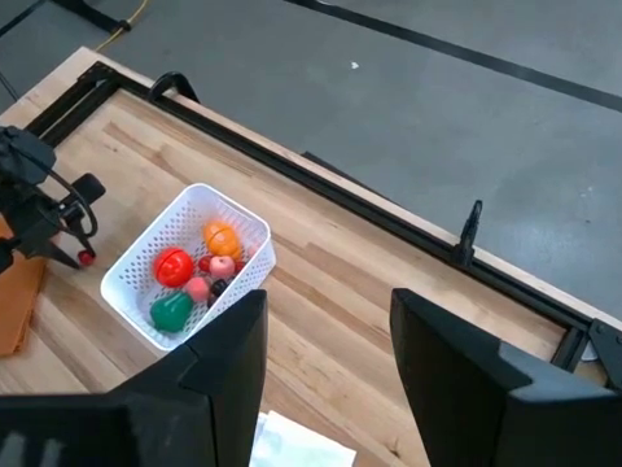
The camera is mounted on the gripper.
How far away from the viewer does the white perforated tub at pixel (141, 270) sit (meters)? Number only.
=> 0.56
Give me the difference in range between pixel (0, 200) and pixel (432, 443), the first being farther. (Unit: meters) Number only.
=> 0.44
Between pixel (153, 52) and pixel (533, 56), what's closest to the camera?
=> pixel (533, 56)
